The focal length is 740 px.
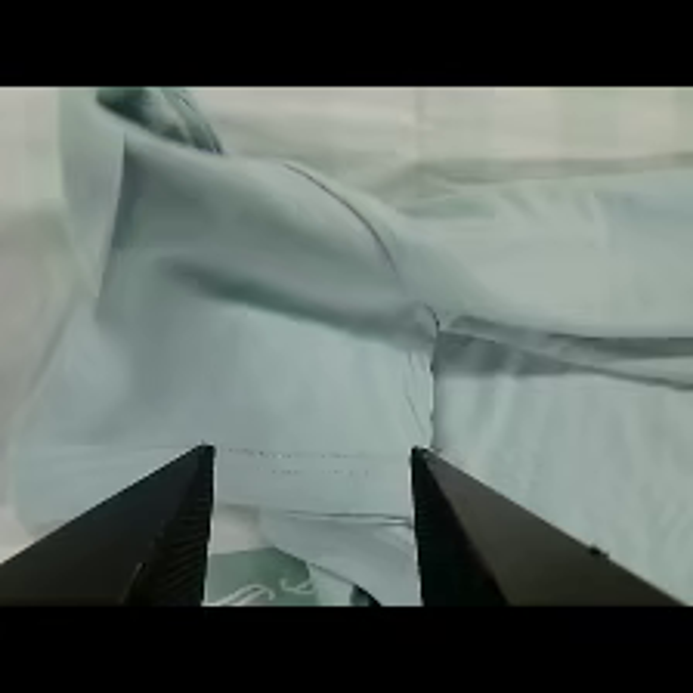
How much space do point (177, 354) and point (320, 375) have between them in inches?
2.36

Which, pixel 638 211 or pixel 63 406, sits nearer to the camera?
pixel 63 406

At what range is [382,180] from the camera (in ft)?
1.008

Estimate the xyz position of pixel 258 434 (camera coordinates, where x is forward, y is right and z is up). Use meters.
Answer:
(0.293, -0.025, -0.030)

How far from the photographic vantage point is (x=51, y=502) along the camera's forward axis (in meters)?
0.263

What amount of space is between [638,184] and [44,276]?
0.283 metres

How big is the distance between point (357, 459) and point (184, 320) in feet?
0.305

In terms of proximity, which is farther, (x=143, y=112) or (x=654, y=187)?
(x=654, y=187)

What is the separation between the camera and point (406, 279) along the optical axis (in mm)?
311

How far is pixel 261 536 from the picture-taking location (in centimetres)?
29.7

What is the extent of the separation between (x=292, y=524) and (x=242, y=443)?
4.1 cm

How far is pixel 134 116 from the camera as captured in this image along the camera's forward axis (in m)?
0.268

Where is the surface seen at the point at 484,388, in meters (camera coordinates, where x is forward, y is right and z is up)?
(0.337, 0.073, -0.014)

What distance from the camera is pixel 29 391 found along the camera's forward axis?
0.841 feet

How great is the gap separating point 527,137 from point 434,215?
0.205 ft

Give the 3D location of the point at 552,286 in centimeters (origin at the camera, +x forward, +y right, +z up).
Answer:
(34.9, 10.8, 3.4)

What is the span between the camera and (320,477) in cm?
30.6

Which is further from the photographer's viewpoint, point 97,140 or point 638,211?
point 638,211

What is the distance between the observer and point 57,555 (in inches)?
3.00

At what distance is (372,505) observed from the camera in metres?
0.314

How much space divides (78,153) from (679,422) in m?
0.320
